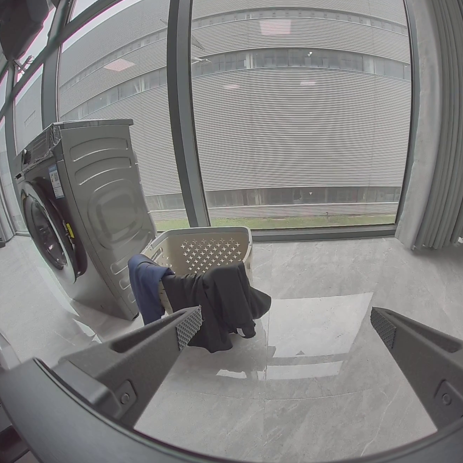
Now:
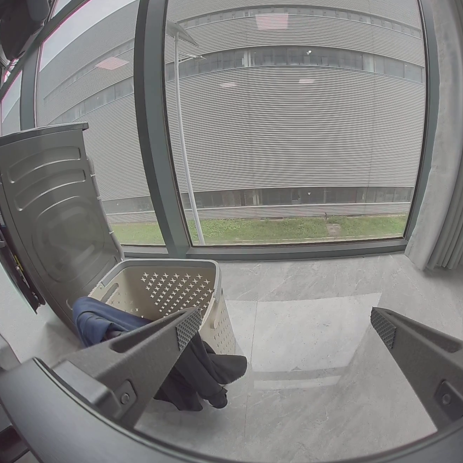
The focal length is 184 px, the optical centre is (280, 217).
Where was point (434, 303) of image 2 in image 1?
[420, 274]
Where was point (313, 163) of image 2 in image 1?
[316, 159]
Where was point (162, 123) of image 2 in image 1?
[190, 124]
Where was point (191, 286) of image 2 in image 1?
[223, 250]
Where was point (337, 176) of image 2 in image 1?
[336, 169]
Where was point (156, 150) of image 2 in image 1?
[186, 146]
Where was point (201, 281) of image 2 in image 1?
[233, 244]
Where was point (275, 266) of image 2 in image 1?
[284, 246]
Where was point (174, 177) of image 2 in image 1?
[199, 170]
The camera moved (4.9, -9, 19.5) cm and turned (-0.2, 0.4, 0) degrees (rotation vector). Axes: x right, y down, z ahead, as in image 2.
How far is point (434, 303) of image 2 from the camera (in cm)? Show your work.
In image 1: (420, 274)
Lens distortion: too large to triangulate
Depth by eye ≈ 65.6 cm
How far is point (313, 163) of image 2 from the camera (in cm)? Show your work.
In image 1: (316, 159)
Lens distortion: small
Without the rotation = (316, 159) rotated by (0.2, -0.4, 0) degrees = (315, 158)
Shift in y = 158 - 163 = -5 px, too small to triangulate
Depth by eye ≈ 92.0 cm
